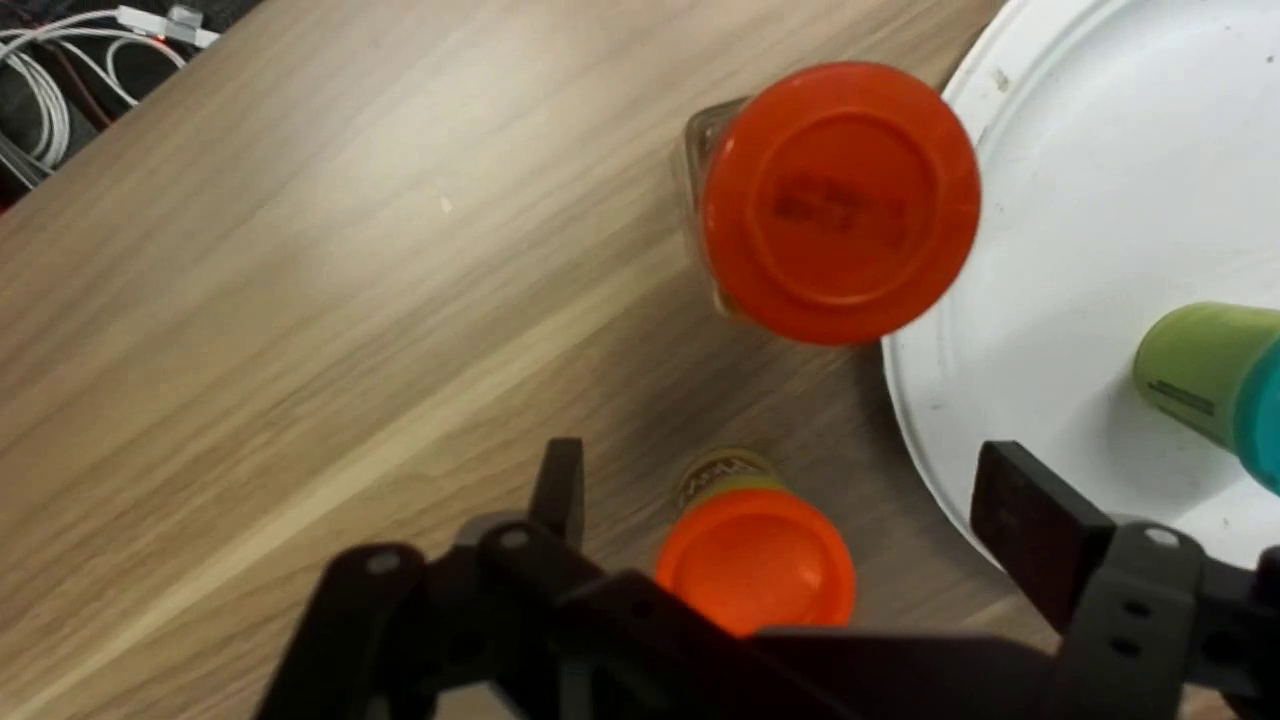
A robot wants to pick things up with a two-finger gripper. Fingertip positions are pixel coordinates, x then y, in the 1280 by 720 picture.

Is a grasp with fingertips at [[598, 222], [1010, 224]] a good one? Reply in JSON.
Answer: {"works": true}

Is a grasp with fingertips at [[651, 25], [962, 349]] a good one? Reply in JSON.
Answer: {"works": true}

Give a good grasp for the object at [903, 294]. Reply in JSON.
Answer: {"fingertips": [[771, 371], [841, 24]]}

